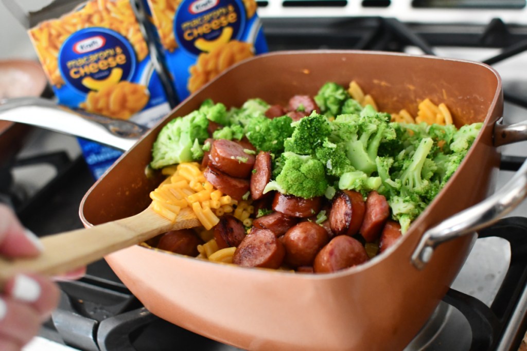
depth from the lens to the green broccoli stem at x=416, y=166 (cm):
47.1
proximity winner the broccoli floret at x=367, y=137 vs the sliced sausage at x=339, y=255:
sliced sausage
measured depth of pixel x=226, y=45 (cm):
63.3
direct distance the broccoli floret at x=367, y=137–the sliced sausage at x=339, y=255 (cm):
10.1
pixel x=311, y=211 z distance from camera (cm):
46.9
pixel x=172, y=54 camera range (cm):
61.3
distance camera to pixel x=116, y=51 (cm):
59.4
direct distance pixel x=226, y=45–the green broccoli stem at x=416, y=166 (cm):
23.5
